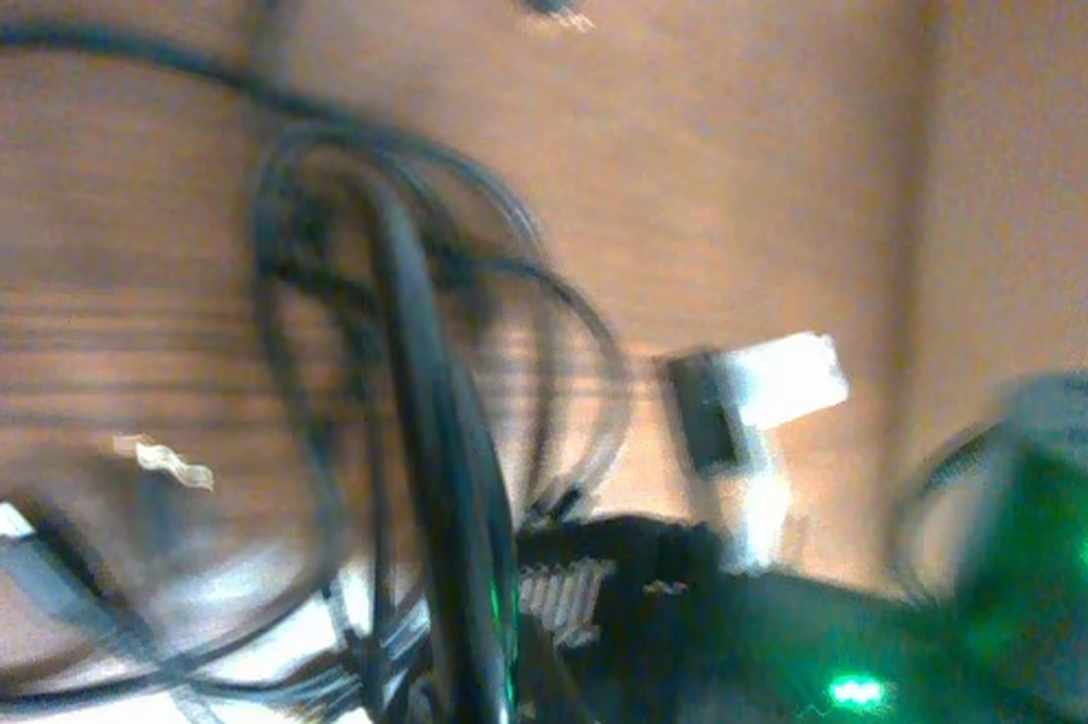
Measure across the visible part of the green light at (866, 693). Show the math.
Physical span: about 1.4 cm
Opposite edges: (830, 693), (887, 693)
Apparent span = 887 - 830 = 57 px
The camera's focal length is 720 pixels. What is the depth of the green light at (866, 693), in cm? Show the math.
Distance = focal length * physical span / apparent span = 720 * 1.4 / 57 = 17.7 cm
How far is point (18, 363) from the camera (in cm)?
17.0
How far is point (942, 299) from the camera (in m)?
0.730
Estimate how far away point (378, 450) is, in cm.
25.3
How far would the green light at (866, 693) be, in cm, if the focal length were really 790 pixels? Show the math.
Distance = focal length * physical span / apparent span = 790 * 1.4 / 57 = 19.4 cm
